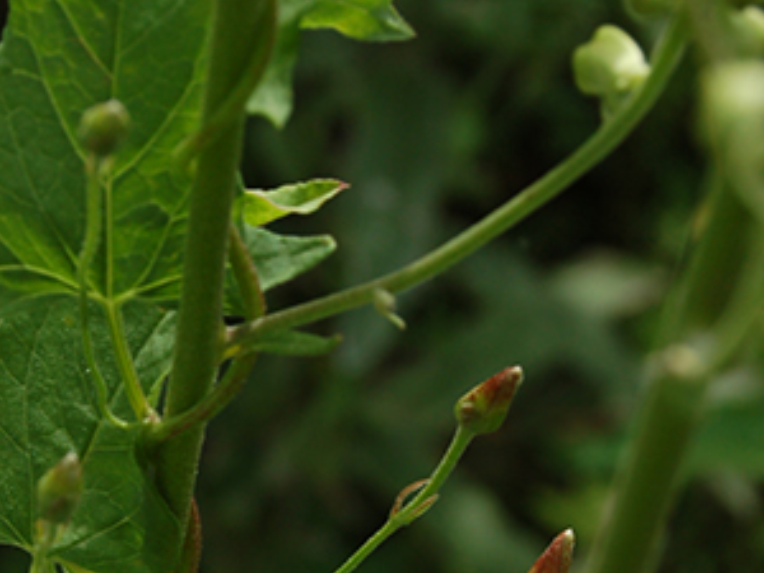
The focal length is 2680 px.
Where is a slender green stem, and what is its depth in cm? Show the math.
Location: (492, 217)
Edges: (238, 345), (686, 44)
Apparent size = sqrt((686 - 238)^2 + (345 - 44)^2) = 540 px
Physical size: about 3.7 cm
Distance = focal length * physical size / apparent size = 2680 * 3.7 / 540 = 18.4 cm
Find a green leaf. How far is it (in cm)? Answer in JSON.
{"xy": [98, 44], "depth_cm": 20.0}
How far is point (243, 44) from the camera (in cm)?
18.5
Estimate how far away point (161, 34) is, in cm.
20.0
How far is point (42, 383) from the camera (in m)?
0.214
